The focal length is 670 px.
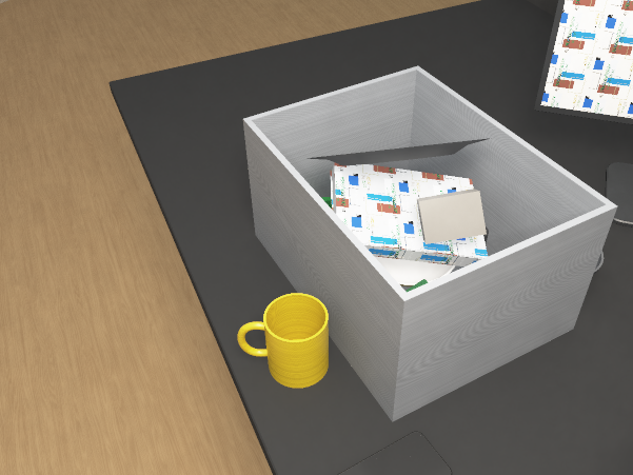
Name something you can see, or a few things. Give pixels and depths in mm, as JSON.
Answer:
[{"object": "plate", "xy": [398, 154], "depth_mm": 810}, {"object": "book", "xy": [395, 213], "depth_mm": 913}, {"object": "mug", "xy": [293, 324], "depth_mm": 904}, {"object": "block", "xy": [451, 216], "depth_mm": 837}]

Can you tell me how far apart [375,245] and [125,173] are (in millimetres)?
1776

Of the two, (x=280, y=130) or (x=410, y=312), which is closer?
(x=410, y=312)

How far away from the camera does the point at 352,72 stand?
4.885 ft

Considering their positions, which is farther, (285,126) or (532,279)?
(285,126)

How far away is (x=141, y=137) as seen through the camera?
1.313 meters

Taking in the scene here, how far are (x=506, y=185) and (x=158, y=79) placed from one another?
865 millimetres

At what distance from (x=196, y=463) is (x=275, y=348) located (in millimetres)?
888

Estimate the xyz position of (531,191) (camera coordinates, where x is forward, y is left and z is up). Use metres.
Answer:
(0.900, -0.287, 0.062)

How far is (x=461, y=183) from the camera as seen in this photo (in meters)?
0.976

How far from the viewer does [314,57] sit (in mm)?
1544

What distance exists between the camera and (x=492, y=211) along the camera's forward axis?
0.992 m

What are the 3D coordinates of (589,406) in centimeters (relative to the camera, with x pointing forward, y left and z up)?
(84.2, -34.1, -21.1)

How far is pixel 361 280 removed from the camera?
0.763 metres

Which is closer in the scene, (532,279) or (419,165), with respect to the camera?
(532,279)

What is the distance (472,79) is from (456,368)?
818mm

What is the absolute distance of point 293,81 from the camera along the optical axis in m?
1.463

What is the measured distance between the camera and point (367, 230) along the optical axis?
0.884m
